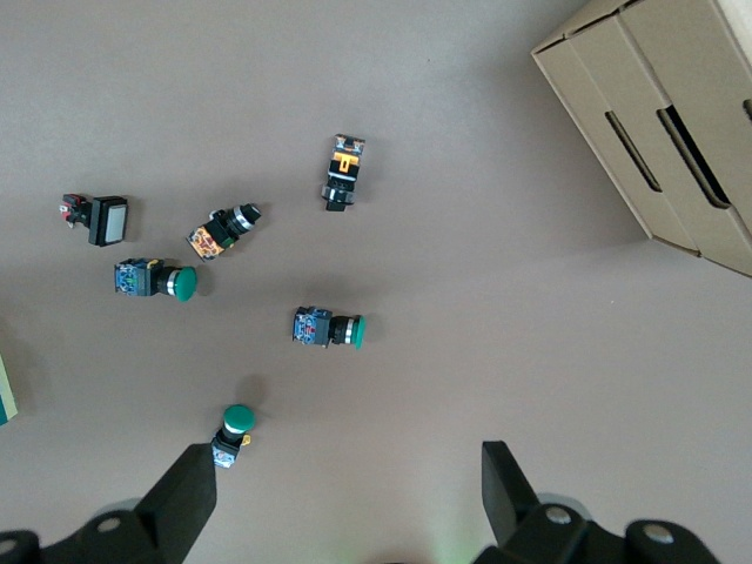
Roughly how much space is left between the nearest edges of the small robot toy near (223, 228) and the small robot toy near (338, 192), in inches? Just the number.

2.8

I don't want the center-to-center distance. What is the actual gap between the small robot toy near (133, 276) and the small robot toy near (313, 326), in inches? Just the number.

4.4

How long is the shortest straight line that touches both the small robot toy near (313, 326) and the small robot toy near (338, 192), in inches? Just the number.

4.4

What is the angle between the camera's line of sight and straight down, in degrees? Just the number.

19

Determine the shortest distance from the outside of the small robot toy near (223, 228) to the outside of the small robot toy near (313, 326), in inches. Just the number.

3.9

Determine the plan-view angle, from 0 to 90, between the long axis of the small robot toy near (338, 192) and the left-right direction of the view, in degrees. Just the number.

78

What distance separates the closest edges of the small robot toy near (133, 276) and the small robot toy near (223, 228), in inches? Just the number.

0.9

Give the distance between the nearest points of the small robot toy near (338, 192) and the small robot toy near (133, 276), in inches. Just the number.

6.4

